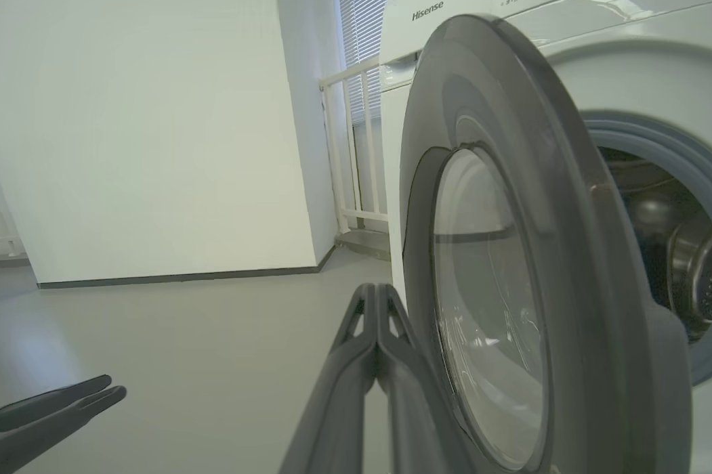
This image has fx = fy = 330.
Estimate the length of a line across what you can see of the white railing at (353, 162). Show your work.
True size ~ 81.3 cm
Endpoints: (348, 67), (357, 218)
Size in pixels = sqrt((357 - 348)**2 + (218 - 67)**2) = 151 px
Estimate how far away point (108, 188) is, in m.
1.605
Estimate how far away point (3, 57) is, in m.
1.427
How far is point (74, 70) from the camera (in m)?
1.434
